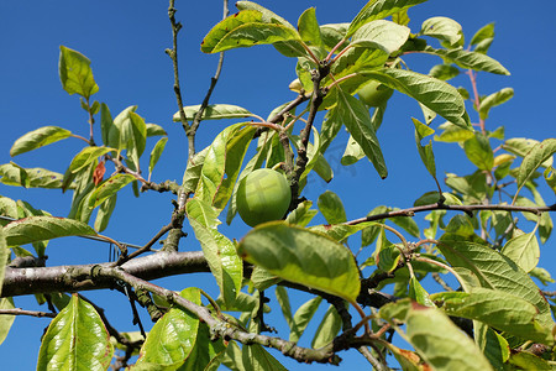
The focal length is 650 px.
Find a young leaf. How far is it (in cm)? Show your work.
Position in the image: (302, 257)
Opposite edges: (245, 236), (358, 280)
Size in pixels = sqrt((358 - 245)^2 + (280 - 236)^2) = 121 px
Physical size ≈ 6.8 cm
Depth = focal length * physical size / size in pixels = 650 * 6.8 / 121 = 36.5 cm
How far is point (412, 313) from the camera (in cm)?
36.1
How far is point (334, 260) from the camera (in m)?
0.375
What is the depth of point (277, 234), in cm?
35.5
